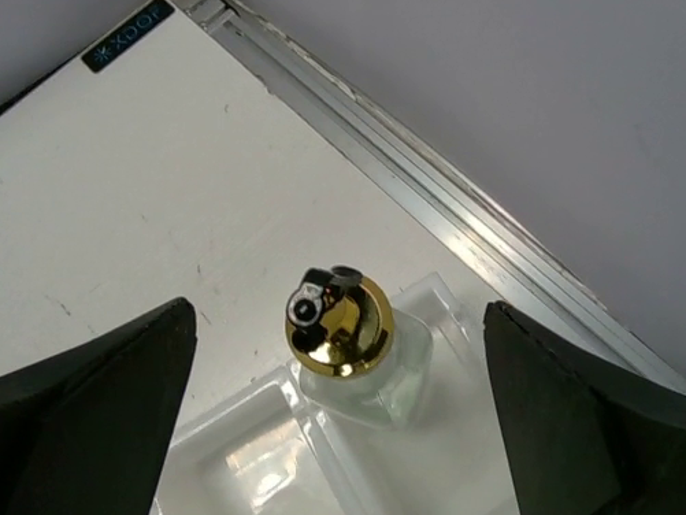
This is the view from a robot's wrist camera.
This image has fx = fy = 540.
From the lens, the spot at pixel [206, 132] is about 523 mm away.
The spot at pixel [244, 32] sits 581 mm from the camera.
The vector from the spot at pixel [244, 32] to the spot at pixel [499, 429] has a length of 472 mm.
From the viewpoint of this photo, the spot at pixel [677, 95] is 254 mm away.
Taking depth into account, the spot at pixel [71, 100] and the spot at pixel [542, 47] are 474 mm apart.
